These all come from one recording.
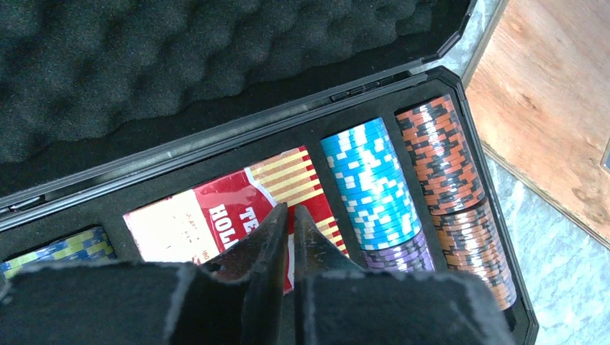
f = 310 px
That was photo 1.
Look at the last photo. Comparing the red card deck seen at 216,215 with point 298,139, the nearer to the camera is the red card deck seen at 216,215.
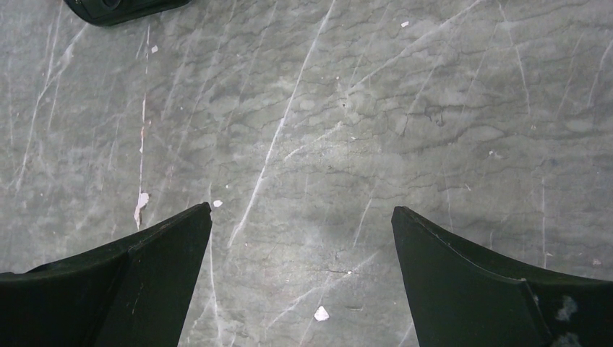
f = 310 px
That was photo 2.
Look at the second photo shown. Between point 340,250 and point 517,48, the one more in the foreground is point 517,48.
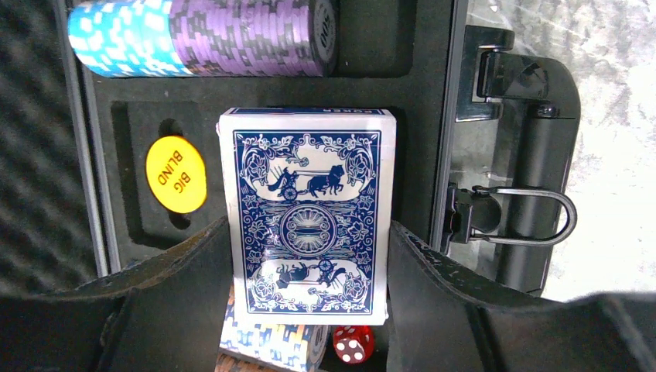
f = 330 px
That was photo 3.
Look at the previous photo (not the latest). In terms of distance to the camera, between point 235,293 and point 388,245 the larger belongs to point 235,293.
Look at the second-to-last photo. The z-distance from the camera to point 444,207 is 17.0 cm.
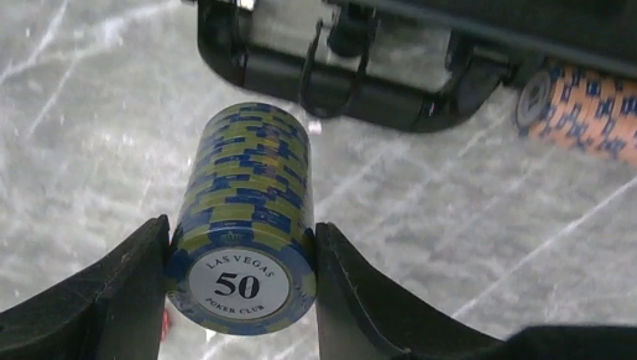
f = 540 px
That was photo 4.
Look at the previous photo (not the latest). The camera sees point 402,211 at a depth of 15.0 cm.
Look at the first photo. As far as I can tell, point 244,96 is 16.3 cm from the camera.
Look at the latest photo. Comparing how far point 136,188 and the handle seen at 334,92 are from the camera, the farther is point 136,188.
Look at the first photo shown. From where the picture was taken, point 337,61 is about 17.9 cm away.
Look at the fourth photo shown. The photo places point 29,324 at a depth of 7.2 cm.
